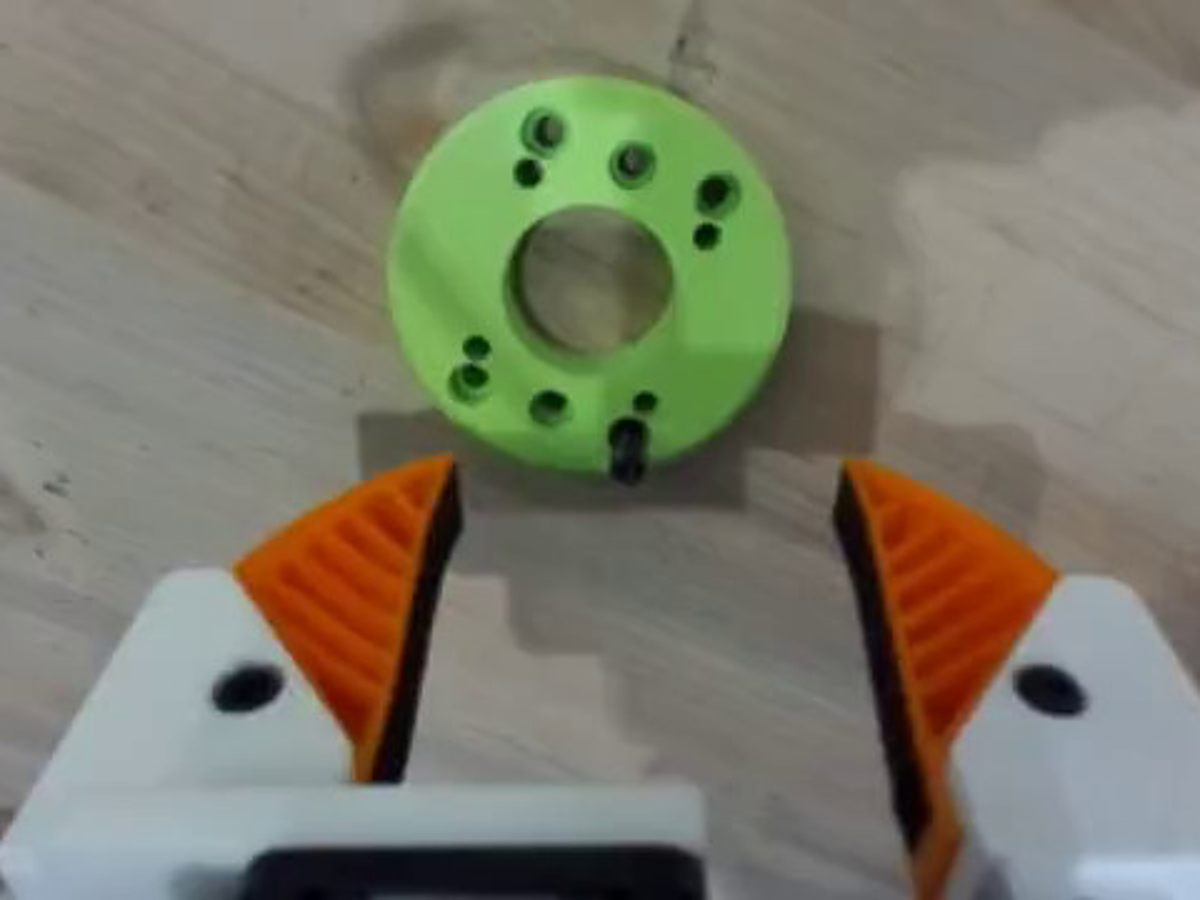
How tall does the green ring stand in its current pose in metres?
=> 0.02 m
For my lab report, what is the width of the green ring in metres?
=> 0.09 m
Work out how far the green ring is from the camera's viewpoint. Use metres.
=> 0.20 m
